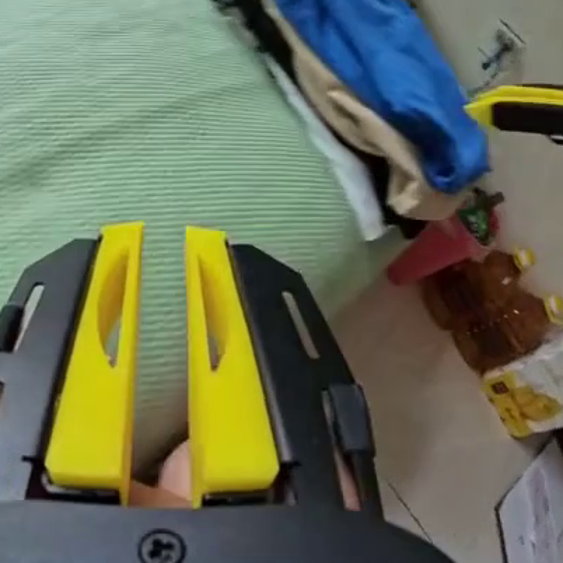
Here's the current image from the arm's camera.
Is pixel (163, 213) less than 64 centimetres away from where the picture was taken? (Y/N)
Y
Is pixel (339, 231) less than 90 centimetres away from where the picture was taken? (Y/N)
Y
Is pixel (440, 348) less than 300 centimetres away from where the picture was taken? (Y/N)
Y
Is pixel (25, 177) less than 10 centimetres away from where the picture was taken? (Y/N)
N
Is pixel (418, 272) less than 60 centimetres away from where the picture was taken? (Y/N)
N
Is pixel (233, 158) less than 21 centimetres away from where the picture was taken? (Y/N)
N
